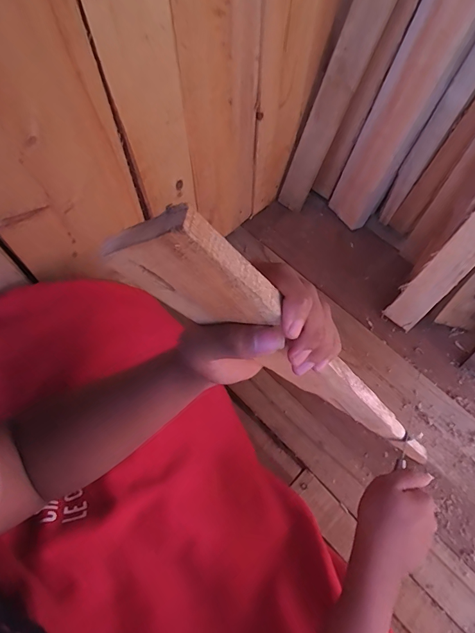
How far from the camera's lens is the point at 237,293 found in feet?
0.661

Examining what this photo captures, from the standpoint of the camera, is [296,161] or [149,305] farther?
[296,161]

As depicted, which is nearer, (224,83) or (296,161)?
(224,83)

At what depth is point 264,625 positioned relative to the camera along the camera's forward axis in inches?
15.76

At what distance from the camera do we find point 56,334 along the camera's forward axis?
44.3 centimetres

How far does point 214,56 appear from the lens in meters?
0.495

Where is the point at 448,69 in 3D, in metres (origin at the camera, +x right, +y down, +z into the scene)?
(0.325, -0.381, 0.583)

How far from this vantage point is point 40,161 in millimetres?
414

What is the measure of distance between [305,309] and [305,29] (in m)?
0.565

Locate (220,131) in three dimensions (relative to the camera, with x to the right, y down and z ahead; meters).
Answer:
(-0.027, -0.290, 0.594)

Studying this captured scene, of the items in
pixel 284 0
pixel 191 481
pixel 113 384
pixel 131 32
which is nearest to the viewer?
pixel 113 384

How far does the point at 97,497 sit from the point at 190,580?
0.133 metres

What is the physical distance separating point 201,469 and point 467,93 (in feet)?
2.345

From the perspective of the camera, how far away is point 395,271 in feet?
2.531

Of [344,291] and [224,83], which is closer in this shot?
[224,83]

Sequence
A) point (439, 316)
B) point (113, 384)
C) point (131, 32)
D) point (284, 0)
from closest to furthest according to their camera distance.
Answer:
point (113, 384), point (131, 32), point (284, 0), point (439, 316)

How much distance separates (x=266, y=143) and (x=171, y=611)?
0.702 metres

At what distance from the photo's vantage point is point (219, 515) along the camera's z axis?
0.459 meters

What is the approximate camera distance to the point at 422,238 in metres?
0.742

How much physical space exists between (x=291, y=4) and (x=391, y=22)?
0.178 m

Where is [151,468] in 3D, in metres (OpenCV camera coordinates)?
(-0.099, 0.175, 0.433)

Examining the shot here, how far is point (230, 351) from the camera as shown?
238 mm

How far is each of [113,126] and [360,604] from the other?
57.2 centimetres
